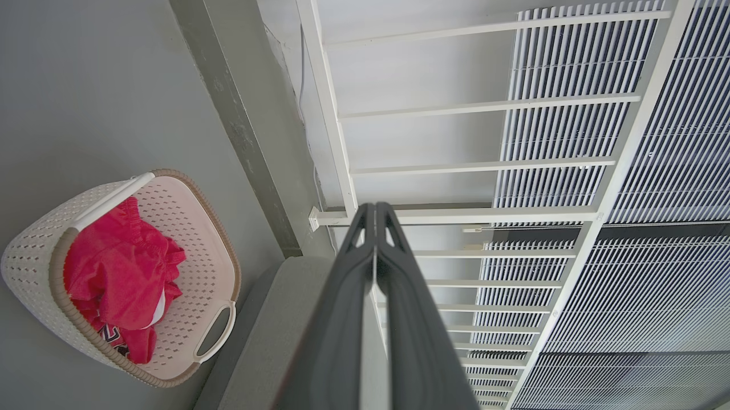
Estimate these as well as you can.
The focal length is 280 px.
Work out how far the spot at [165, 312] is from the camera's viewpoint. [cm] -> 49.4
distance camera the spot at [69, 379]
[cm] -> 35.9
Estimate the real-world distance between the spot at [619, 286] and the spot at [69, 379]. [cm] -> 170.8
